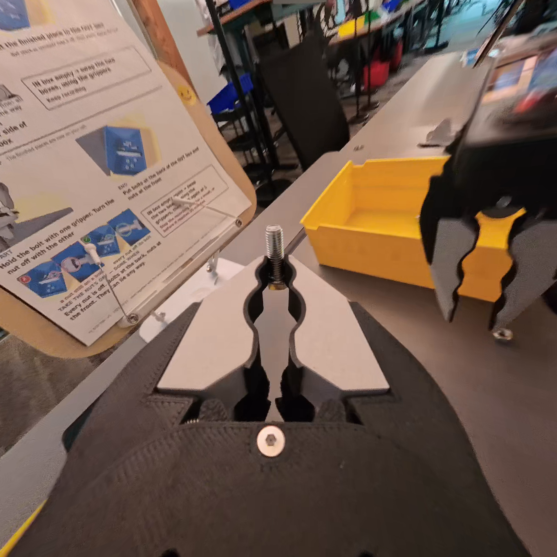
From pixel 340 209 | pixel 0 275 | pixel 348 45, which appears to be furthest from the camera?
pixel 348 45

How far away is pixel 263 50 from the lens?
8.709ft

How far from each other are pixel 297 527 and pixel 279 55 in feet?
3.696

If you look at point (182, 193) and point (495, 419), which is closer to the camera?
point (495, 419)

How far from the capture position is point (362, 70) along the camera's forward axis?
3.498 meters

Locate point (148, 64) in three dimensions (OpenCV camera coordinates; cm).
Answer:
(-15.9, -26.1, 28.5)

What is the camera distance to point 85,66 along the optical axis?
252mm

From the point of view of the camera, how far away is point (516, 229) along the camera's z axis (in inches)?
6.36

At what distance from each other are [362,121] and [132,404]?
362.8 centimetres

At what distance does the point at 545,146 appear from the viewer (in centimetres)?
7.8

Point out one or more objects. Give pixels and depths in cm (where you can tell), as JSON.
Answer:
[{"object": "printed instruction sheet", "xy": [105, 180], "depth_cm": 26.5}, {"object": "silver bolt", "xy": [274, 251], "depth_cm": 12.9}, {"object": "small silver nut", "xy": [502, 334]}, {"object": "yellow bin", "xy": [361, 241], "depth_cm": 34.0}, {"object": "dark tabletop", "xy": [432, 340], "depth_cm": 29.9}]

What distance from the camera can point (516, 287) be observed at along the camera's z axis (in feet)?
0.568

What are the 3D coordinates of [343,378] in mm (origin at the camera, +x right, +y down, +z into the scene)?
(19, 28, 67)

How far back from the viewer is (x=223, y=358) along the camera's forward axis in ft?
0.238

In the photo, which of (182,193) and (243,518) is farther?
(182,193)

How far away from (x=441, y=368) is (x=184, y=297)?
438 millimetres

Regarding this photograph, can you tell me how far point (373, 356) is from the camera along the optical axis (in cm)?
7.3

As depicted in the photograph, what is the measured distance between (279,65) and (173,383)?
1.076 metres
